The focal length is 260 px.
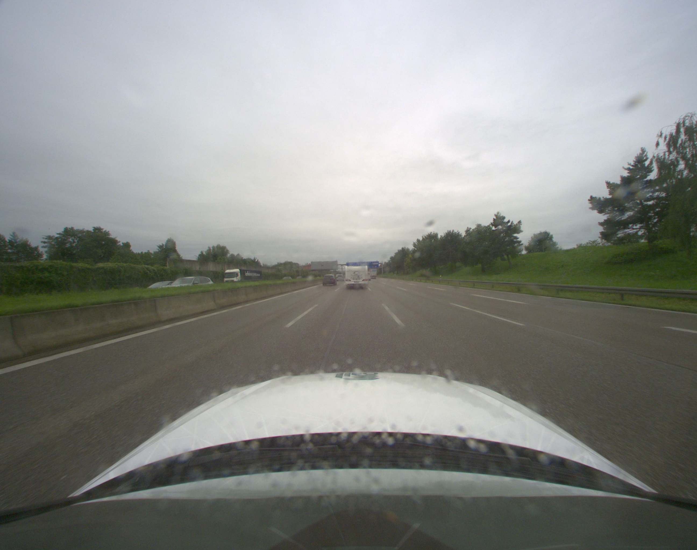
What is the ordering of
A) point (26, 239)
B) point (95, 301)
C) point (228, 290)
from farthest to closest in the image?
1. point (26, 239)
2. point (228, 290)
3. point (95, 301)

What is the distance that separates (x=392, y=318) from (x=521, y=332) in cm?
388

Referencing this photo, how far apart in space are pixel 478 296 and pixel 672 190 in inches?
676

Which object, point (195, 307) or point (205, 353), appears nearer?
point (205, 353)

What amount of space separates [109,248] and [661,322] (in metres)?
76.2

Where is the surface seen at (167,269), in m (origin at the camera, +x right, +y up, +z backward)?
(-34.78, 0.81, -48.92)

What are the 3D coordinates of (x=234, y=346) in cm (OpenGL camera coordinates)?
(-263, -158, -575)

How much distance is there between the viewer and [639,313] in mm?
9620

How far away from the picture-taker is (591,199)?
25.9 meters

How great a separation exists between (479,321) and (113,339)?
34.1ft

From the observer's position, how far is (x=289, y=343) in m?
5.83

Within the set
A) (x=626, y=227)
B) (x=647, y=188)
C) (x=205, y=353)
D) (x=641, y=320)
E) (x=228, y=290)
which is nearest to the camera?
(x=205, y=353)

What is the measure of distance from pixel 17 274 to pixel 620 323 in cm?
4697

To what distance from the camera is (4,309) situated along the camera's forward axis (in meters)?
5.14

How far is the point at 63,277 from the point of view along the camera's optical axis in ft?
103

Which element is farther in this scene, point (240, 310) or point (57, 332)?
point (240, 310)

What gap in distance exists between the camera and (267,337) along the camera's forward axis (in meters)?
6.56

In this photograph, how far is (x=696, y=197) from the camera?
17.8 meters

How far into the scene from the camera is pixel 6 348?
488 centimetres

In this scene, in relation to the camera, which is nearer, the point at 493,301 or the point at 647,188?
the point at 493,301

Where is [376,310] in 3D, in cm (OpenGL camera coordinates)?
(98, -157, -1131)

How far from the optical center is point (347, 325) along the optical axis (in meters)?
7.97

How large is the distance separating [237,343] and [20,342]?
13.1 ft
